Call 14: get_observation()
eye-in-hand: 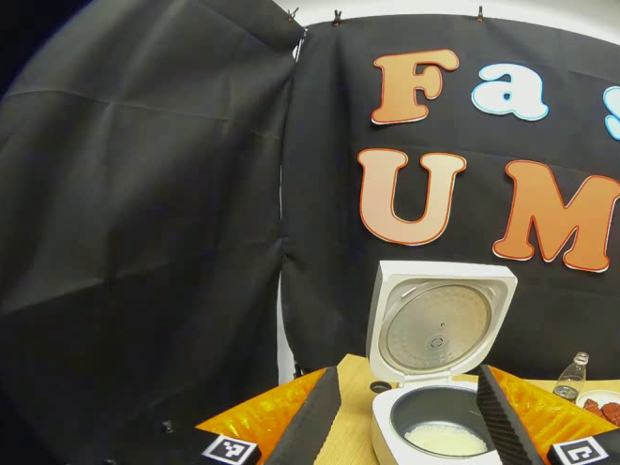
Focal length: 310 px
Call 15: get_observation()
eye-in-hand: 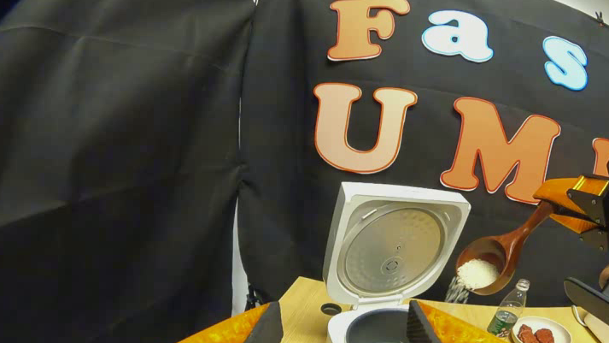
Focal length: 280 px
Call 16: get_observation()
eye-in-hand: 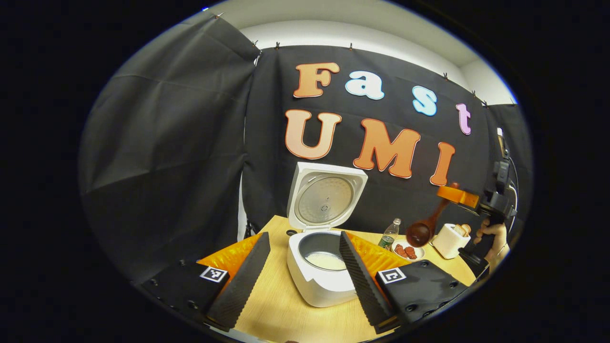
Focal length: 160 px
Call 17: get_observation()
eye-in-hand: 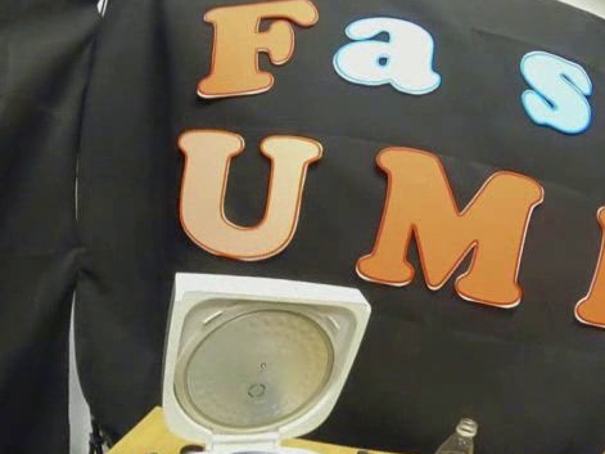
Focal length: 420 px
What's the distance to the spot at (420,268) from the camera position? ~81.6 centimetres.
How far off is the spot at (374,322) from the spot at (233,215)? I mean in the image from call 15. ~70.0 centimetres.
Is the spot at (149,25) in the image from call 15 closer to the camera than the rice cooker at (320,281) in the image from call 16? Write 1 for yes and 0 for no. 0
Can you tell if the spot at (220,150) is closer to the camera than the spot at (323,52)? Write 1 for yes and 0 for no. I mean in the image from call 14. 1
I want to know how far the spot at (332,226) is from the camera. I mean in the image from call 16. ~50.7 centimetres.
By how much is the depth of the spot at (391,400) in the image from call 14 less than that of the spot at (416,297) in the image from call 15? 36.8 centimetres.
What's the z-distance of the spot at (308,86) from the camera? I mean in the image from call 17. ~85.9 centimetres.
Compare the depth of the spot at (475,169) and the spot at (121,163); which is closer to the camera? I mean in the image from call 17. The spot at (475,169).
